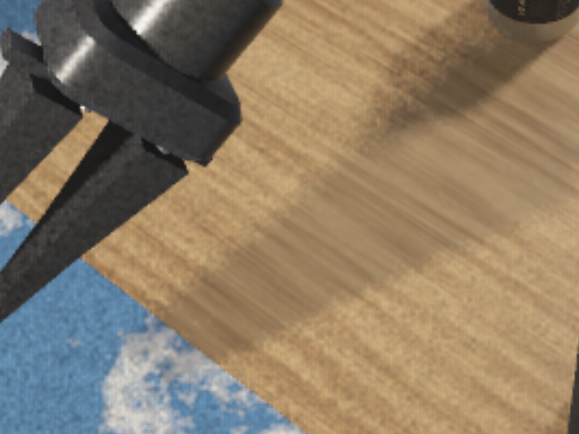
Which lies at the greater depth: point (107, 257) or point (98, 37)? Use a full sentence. Seen from the camera, of point (107, 257) and point (98, 37) the further one is point (107, 257).
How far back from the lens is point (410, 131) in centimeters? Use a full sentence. The camera sees point (410, 131) at a depth of 73.2 cm.
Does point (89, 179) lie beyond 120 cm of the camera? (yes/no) No.
